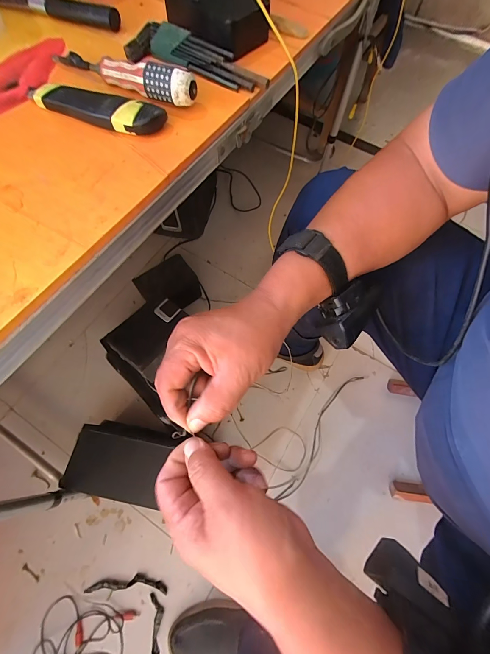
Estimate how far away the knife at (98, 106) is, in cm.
30.2
